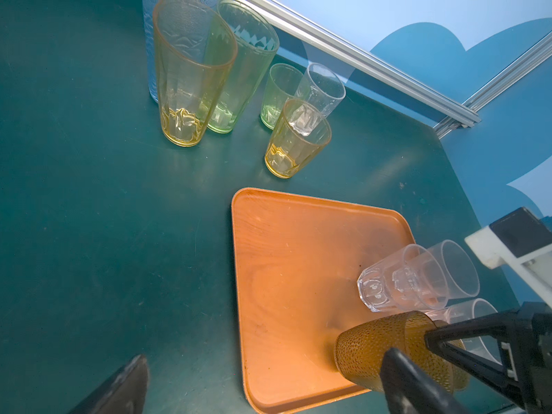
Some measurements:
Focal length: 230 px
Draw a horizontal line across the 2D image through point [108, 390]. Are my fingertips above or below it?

above

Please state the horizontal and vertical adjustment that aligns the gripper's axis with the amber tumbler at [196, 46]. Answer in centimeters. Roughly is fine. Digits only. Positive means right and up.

(-8, 15)

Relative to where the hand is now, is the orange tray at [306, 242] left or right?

right

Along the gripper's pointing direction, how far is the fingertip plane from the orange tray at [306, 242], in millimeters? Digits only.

249

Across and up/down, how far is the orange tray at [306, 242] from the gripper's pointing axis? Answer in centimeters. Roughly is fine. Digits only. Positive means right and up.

(7, -9)

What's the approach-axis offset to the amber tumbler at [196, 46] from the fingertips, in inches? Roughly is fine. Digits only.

11

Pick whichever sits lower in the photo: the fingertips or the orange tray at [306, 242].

the fingertips

